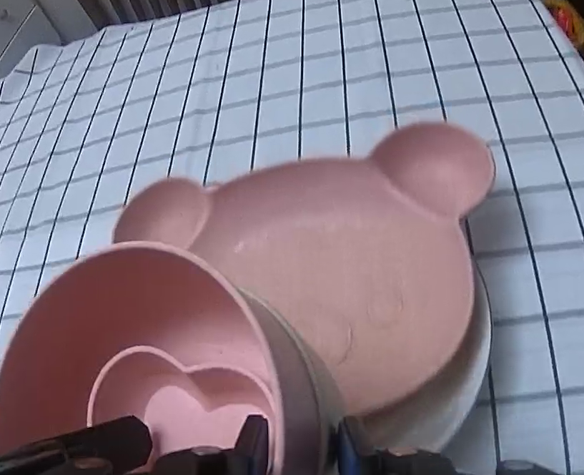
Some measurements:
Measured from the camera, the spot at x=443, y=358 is 24 cm away.
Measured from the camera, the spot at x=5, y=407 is 15 cm away.
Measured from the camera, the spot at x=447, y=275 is 27 cm away.
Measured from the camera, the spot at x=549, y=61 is 40 cm away.
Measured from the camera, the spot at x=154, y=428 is 17 cm away.
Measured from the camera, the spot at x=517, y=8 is 46 cm away.
